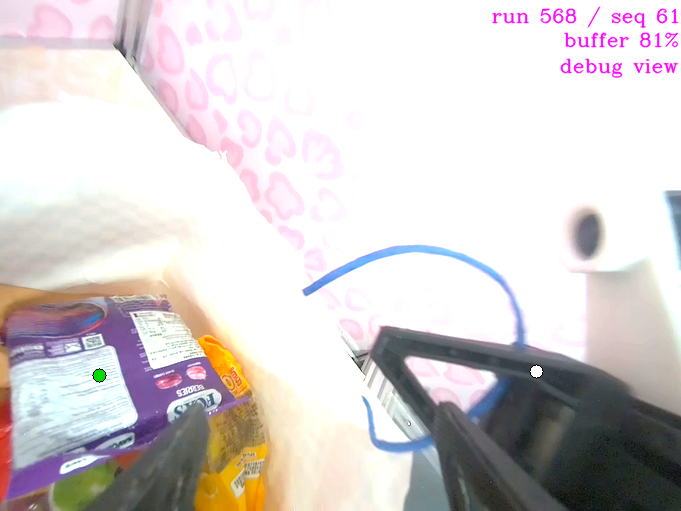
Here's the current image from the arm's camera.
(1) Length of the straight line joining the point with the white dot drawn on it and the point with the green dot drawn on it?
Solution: 26.7 centimeters
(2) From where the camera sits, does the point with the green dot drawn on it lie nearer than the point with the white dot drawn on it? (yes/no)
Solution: No
